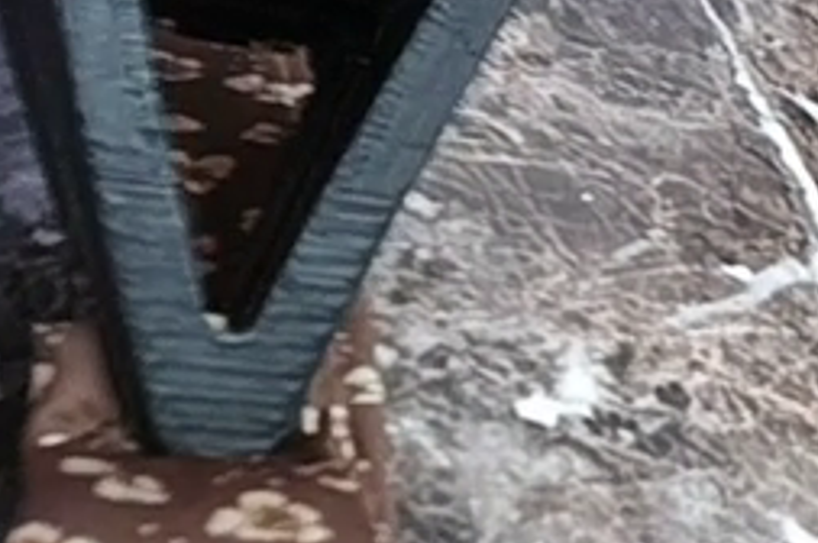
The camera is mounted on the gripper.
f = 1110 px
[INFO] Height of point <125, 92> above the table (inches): 1.9
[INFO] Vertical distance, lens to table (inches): 4.6
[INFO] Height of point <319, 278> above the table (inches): 1.2
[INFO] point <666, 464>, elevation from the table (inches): 0.0
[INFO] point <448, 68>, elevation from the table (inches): 1.9
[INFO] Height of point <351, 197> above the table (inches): 1.4
